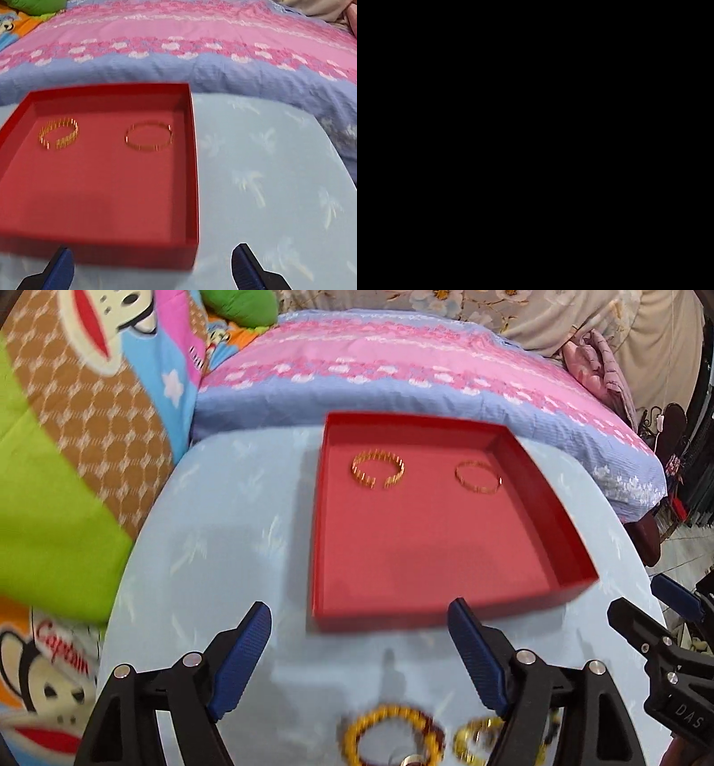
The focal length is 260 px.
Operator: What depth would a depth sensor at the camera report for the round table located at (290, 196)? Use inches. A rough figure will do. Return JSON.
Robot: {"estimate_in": 10}
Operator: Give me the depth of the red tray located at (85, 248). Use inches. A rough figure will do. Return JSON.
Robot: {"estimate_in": 7}
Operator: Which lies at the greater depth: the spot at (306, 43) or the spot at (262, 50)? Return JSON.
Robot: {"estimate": "spot at (306, 43)"}
